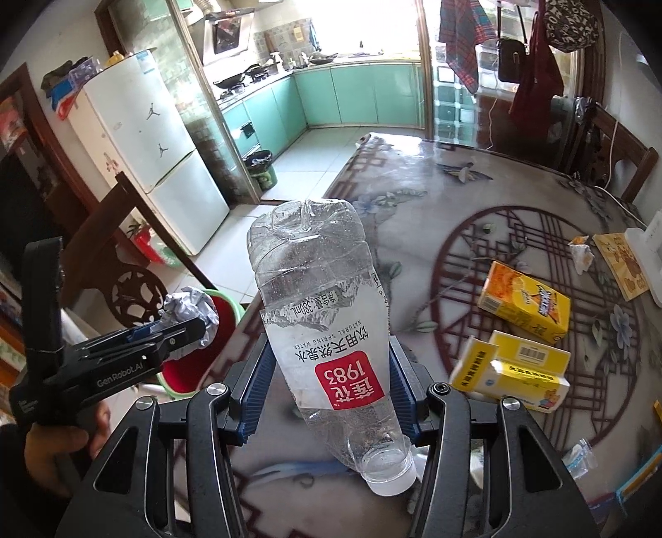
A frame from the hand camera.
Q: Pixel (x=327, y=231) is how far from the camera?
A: About 110 mm
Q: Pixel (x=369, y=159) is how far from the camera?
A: About 542 mm
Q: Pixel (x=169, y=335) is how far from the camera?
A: About 163 mm
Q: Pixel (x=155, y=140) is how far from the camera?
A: About 1100 mm
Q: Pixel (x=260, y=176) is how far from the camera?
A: About 1855 mm
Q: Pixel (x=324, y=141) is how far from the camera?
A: About 2320 mm
